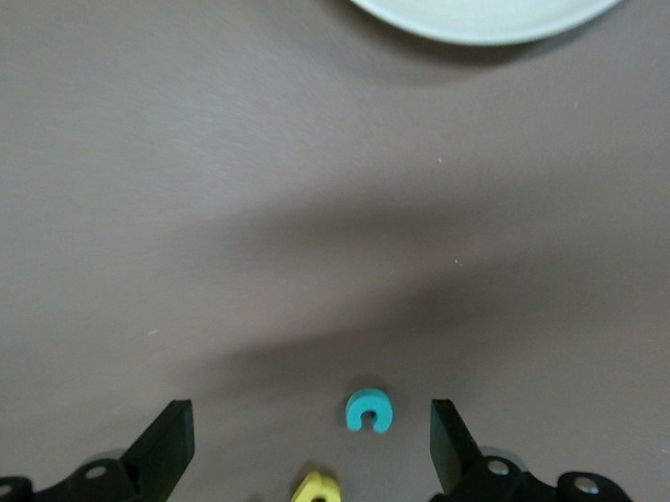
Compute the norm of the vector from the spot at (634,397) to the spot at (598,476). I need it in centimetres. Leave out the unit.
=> 18.3
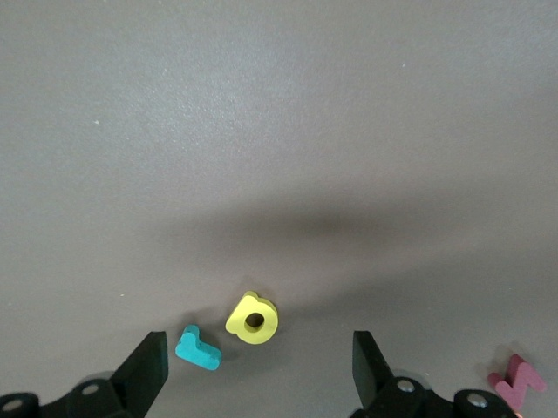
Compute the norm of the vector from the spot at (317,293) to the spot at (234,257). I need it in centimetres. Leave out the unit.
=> 5.1
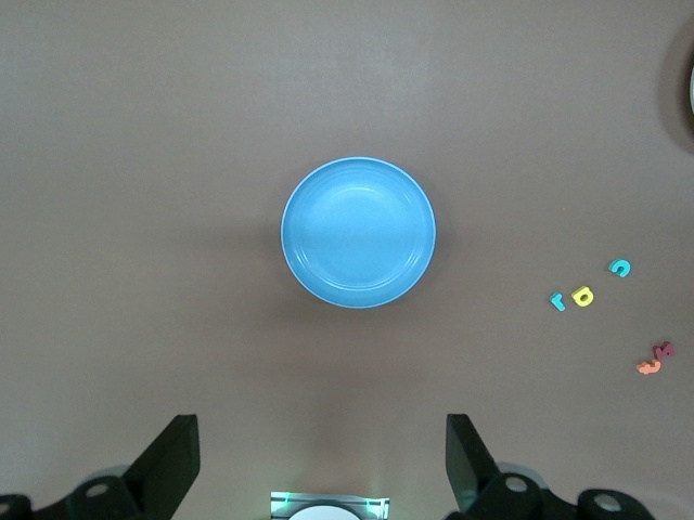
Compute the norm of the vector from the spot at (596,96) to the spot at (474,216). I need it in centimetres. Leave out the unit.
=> 20.6
